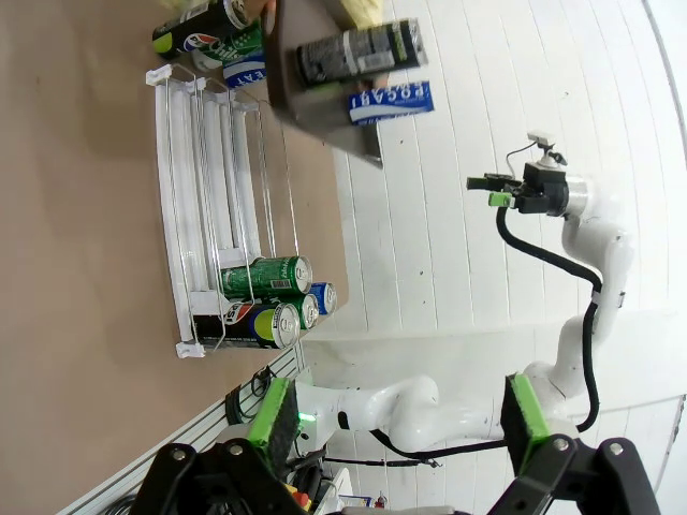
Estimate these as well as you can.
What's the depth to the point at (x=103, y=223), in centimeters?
36.7 cm
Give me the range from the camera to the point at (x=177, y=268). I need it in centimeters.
46.6 cm
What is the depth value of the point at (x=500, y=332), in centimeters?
122.4 cm
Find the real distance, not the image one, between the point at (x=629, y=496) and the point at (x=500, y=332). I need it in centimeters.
125.8 cm
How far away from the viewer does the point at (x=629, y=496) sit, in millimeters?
66 mm
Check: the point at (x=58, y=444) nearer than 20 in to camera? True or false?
true
